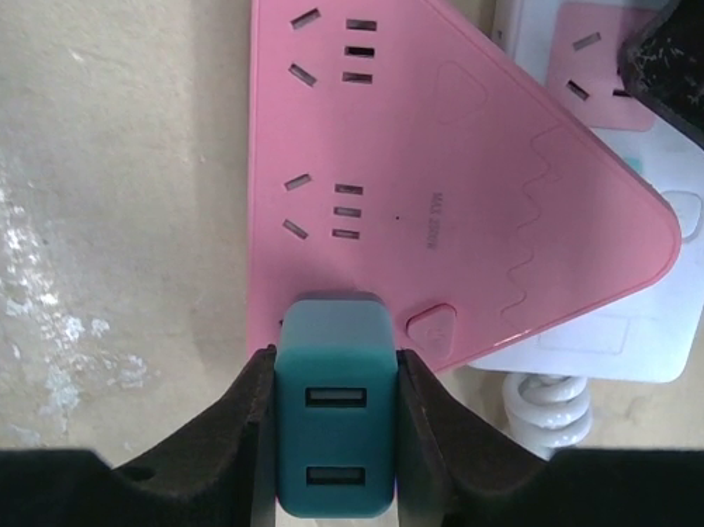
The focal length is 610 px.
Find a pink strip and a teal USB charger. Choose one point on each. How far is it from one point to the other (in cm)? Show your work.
Pink strip: pixel (429, 174), depth ≈ 15.6 cm
Teal USB charger: pixel (335, 413), depth ≈ 12.1 cm
Gap in the image plane ≈ 5.7 cm
Depth gap = 15.6 - 12.1 = 3.5 cm
Straight-line distance = √(gap in the image plane² + depth gap²) = √(5.7² + 3.5²) = 6.7 cm
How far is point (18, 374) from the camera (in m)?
0.198
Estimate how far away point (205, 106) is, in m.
0.185
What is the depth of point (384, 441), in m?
0.122
